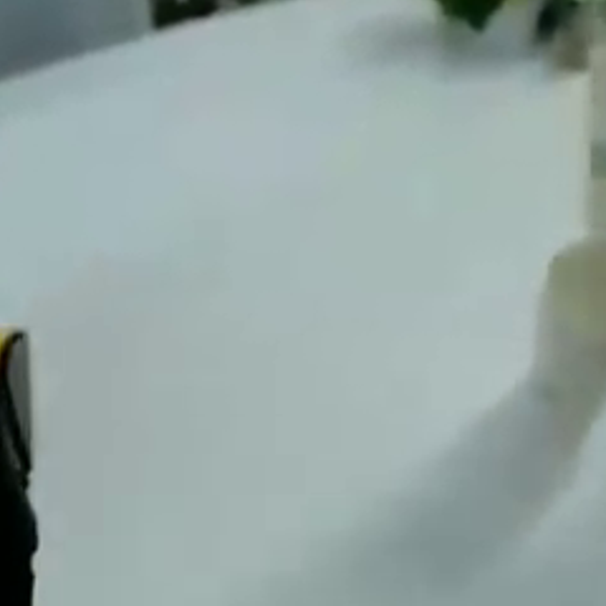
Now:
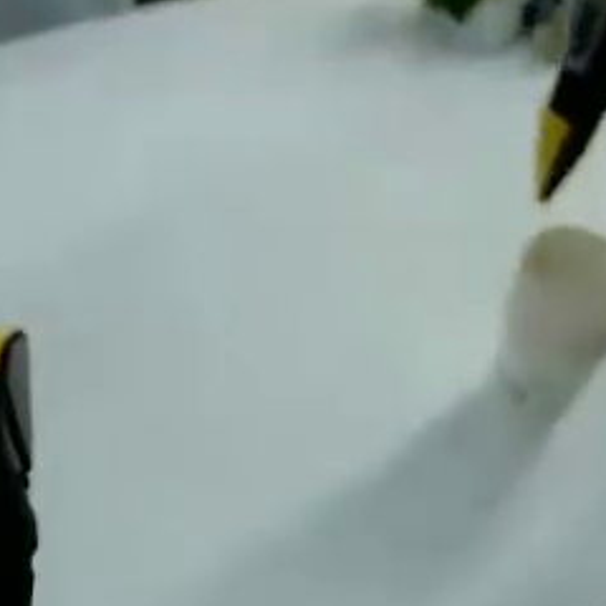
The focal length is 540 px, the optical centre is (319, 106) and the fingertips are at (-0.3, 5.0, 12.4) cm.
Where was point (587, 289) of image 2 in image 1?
out of view
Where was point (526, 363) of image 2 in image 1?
[556, 376]
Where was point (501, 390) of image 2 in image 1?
[532, 402]
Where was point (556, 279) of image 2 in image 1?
[584, 289]
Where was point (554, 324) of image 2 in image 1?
[584, 334]
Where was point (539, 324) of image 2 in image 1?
[569, 335]
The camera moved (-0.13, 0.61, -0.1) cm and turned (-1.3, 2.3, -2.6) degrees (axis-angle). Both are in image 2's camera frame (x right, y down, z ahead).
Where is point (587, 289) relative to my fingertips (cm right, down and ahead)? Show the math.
Match in image 1: out of view, so can't triangulate
Estimated depth ≈ 24.7 cm
Right of the camera ≈ 14.0 cm
Down from the camera ≈ 9.6 cm
From the fingertips = (right, down, depth) − fingertips = (14.0, 9.6, 24.7) − (-0.3, 5.0, 12.4) = (14.3, 4.6, 12.3) cm
Between the fingers? no
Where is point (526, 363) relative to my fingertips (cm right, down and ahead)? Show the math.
Match in image 1: (556, 376)
Lens distortion: too large to triangulate
Estimated depth ≈ 26.2 cm
Right of the camera ≈ 11.6 cm
Down from the camera ≈ 14.4 cm
From the fingertips = (right, down, depth) − fingertips = (11.6, 14.4, 26.2) − (-0.3, 5.0, 12.4) = (11.9, 9.4, 13.8) cm
Between the fingers? no
